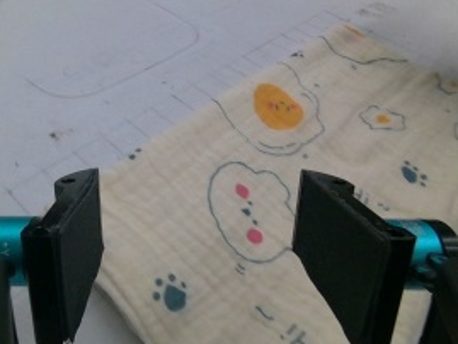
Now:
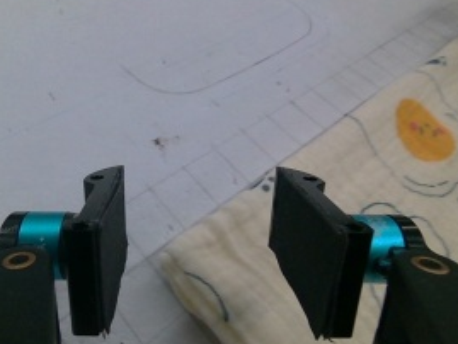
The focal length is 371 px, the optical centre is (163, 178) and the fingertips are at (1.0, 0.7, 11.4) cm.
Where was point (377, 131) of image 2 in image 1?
[235, 109]
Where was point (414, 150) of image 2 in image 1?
[269, 122]
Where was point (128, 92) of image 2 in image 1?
[31, 99]
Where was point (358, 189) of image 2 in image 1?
[215, 153]
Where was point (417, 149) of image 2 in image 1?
[272, 121]
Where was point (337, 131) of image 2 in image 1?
[201, 112]
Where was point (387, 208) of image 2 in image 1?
[239, 166]
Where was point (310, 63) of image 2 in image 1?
[194, 65]
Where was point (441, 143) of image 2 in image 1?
[293, 115]
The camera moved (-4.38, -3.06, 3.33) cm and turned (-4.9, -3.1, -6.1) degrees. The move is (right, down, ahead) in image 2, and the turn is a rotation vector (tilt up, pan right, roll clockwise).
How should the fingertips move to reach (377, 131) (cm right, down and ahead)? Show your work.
Same point in image 1: (235, 109)
Lens distortion: small
With the camera's turn undone = (235, 109) rotated by (4.9, 3.1, 6.1) degrees = (267, 84)
Shift in x = 267 − 377 = -110 px
Pixels from centre = 267 − 163 = 104 px
Depth = (focal length × move right − pixels from centre × move ahead) / shift = (371 × (-4.38) − 104 × 3.33) / (-110) = (-1624.98 − 346.32) / (-110) = -1971.3 / (-110) = 17.9 cm
Right of the camera = (x − centre x) × depth / focal length = (377 − 163) × 17.9 / 371 = 10.3 cm
Down from the camera = (y − centre y) × depth / focal length = (131 − 178) × 17.9 / 371 = -2.3 cm
Offset = (right, down, depth) − fingertips = (10.3, -2.3, 17.9) − (1.0, 0.7, 11.4) = (9.3, -3.0, 6.5) cm
Between the fingers? no
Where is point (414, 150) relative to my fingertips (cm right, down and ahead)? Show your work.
Same point in image 1: (269, 122)
Lens distortion: small
With the camera's turn undone = (269, 122) rotated by (4.9, 3.1, 6.1) degrees = (300, 101)
Shift in x = 300 − 414 = -114 px
Pixels from centre = 300 − 163 = 137 px
Depth = (focal length × move right − pixels from centre × move ahead) / shift = (371 × (-4.38) − 137 × 3.33) / (-114) = (-1624.98 − 456.21) / (-114) = -2081.19 / (-114) = 18.3 cm
Right of the camera = (x − centre x) × depth / focal length = (414 − 163) × 18.3 / 371 = 12.4 cm
Down from the camera = (y − centre y) × depth / focal length = (150 − 178) × 18.3 / 371 = -1.4 cm
Offset = (right, down, depth) − fingertips = (12.4, -1.4, 18.3) − (1.0, 0.7, 11.4) = (11.4, -2.1, 6.9) cm
Between the fingers? no
